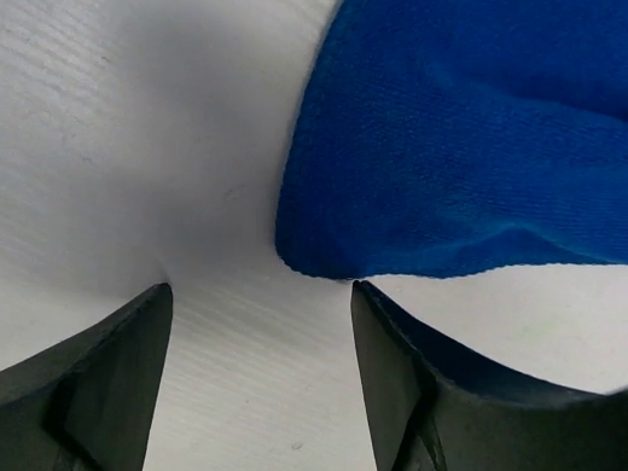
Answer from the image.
how far ahead along the gripper direction is the blue towel at (480, 132)
(Unit: centimeters) Answer: 2.7
How far does the blue towel at (480, 132) sit to either side of the jaws? (Unit: centimeters) Answer: right by 6.4
